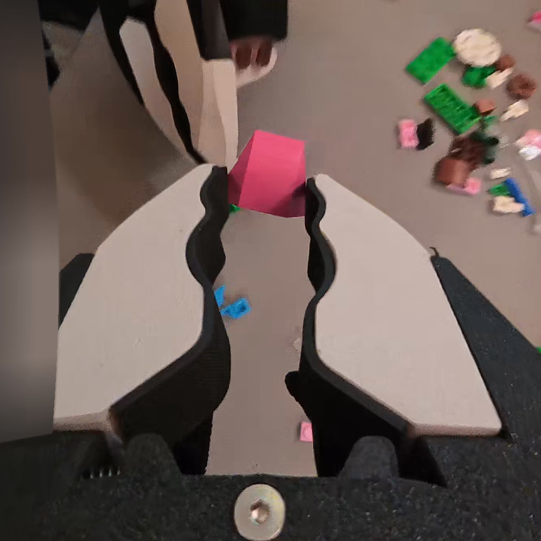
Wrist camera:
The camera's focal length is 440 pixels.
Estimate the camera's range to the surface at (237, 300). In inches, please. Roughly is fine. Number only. 10
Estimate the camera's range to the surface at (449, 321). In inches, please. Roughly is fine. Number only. 3
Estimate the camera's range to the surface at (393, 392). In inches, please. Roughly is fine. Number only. 3
